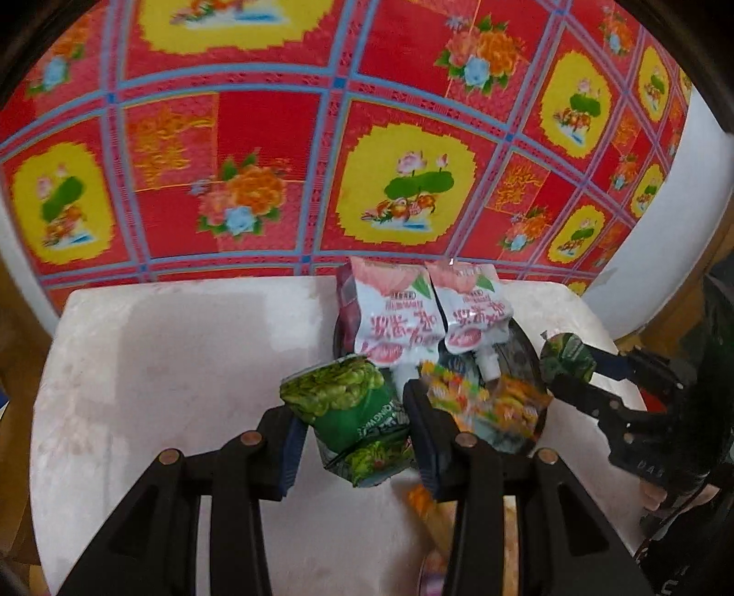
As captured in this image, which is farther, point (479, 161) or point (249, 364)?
point (479, 161)

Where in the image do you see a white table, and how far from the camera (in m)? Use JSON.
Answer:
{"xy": [160, 366], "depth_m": 0.147}

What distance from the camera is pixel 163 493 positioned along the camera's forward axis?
47 mm

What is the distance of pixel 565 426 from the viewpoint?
0.605 feet

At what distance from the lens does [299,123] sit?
145mm

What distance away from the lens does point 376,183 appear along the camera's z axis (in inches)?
7.67

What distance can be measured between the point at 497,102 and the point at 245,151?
0.614 feet

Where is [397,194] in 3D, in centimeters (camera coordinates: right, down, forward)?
(3.3, -9.3, 20.6)

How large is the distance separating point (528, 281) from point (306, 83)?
0.337m

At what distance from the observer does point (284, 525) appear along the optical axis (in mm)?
111

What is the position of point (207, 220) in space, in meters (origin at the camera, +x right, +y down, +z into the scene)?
(-0.110, -0.068, 0.179)

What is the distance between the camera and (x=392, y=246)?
249 millimetres

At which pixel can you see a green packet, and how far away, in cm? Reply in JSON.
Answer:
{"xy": [353, 412], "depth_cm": 8.9}

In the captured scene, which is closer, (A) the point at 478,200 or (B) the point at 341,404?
(B) the point at 341,404

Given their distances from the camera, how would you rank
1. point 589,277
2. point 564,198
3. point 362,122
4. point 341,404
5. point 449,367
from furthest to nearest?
point 589,277
point 564,198
point 449,367
point 362,122
point 341,404

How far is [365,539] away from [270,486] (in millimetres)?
96

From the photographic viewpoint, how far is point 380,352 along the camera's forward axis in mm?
165

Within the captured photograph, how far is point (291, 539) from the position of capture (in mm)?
106

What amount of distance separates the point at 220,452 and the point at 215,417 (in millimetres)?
88
